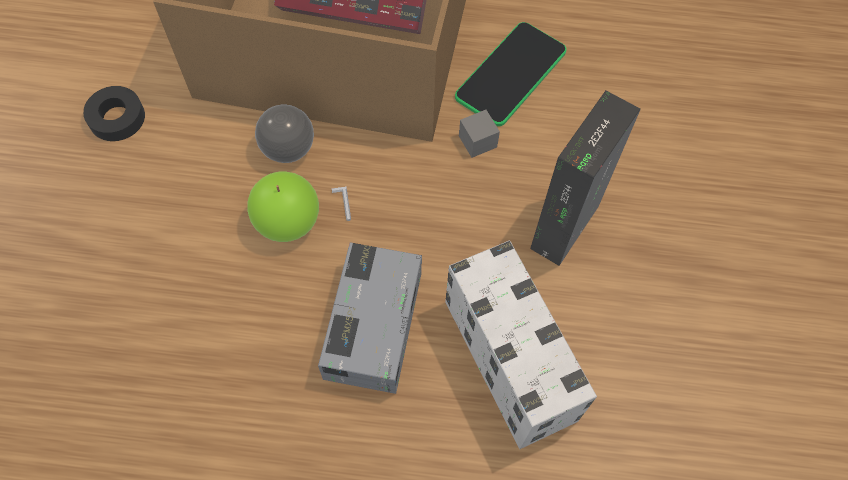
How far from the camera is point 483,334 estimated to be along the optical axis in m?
0.787

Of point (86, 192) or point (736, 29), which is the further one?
point (736, 29)

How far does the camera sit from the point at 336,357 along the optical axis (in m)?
0.821

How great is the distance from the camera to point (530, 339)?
2.562ft

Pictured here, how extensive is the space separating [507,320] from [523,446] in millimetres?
136

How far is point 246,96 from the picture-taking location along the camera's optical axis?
986 mm

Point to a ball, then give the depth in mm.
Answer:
(284, 133), 921 mm

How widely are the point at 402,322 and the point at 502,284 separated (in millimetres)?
111

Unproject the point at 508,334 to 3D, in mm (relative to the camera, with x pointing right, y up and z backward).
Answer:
(80, -89, -783)

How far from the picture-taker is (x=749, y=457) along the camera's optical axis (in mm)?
834

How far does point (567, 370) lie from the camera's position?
0.768 meters

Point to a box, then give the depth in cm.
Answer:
[371,318], 83.9 cm

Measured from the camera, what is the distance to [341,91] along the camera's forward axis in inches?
36.86

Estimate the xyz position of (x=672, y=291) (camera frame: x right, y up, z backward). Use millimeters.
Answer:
(273, -57, -911)

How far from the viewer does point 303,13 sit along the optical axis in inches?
41.80

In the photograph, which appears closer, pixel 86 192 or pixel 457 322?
pixel 457 322

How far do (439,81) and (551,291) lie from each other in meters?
0.266

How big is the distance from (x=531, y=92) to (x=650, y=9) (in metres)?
0.214

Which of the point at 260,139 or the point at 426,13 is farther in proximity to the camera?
the point at 426,13
